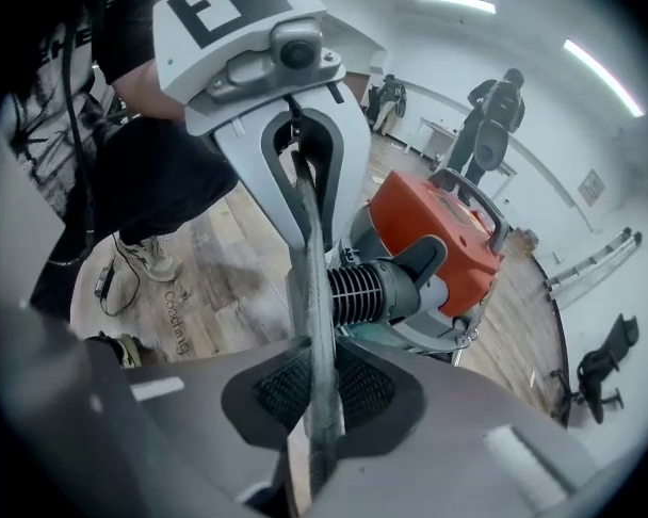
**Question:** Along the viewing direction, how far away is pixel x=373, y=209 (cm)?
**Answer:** It's about 20.9 centimeters away.

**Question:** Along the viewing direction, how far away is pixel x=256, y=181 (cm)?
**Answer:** It's about 9.2 centimeters away.

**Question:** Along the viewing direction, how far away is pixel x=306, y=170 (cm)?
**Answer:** It's about 12.4 centimeters away.

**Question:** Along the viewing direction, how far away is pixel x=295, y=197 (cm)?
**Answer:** It's about 9.8 centimeters away.

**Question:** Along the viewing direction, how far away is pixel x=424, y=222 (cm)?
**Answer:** It's about 14.1 centimeters away.

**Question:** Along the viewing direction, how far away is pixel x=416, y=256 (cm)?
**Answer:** It's about 12.6 centimeters away.

